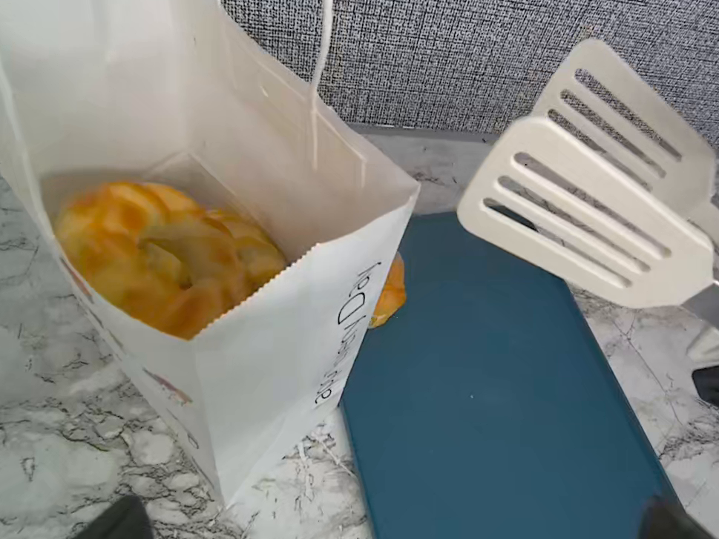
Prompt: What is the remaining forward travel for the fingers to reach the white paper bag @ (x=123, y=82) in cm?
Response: 25.5 cm from the fingertips.

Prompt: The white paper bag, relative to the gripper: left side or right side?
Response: From what I can see, left.

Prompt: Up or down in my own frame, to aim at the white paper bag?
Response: Camera frame says up.

